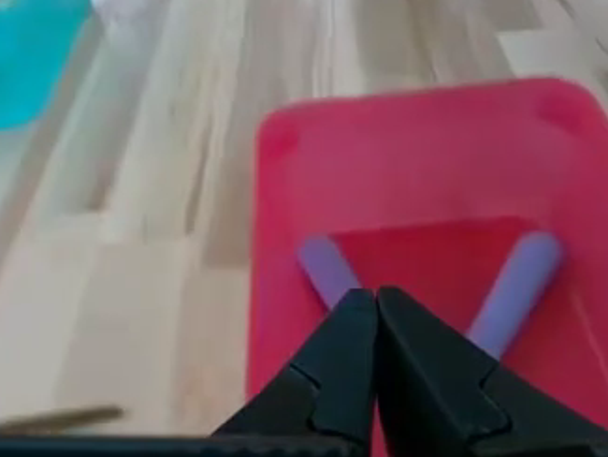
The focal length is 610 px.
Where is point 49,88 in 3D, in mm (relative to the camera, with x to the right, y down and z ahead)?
(-164, -90, 393)

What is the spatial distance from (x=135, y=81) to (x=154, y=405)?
9.18 inches

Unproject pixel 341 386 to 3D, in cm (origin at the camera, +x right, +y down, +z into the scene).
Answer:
(0.4, 1.8, 6.8)

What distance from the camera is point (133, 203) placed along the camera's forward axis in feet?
1.027

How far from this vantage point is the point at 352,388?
0.068 m

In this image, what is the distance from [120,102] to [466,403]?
35.3 cm

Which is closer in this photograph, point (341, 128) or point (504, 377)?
point (504, 377)

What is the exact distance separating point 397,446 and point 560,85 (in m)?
0.188

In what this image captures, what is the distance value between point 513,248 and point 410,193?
0.161 ft

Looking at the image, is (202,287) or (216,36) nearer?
(202,287)

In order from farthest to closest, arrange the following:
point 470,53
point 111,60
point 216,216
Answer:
1. point 111,60
2. point 470,53
3. point 216,216

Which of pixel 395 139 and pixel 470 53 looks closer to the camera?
pixel 395 139

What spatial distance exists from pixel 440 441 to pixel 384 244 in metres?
0.203

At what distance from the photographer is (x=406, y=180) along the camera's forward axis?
26.0 centimetres

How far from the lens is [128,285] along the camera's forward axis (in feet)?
0.904

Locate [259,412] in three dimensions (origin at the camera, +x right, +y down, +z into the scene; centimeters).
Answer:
(-0.5, 1.9, 6.3)

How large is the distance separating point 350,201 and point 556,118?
90mm

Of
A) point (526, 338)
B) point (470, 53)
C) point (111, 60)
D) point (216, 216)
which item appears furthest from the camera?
point (111, 60)

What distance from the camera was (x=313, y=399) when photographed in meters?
0.065

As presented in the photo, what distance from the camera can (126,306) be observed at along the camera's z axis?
0.877 ft

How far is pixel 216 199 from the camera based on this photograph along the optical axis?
1.005ft

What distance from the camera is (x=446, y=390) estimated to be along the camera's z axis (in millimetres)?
68

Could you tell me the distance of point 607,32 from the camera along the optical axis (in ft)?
1.196
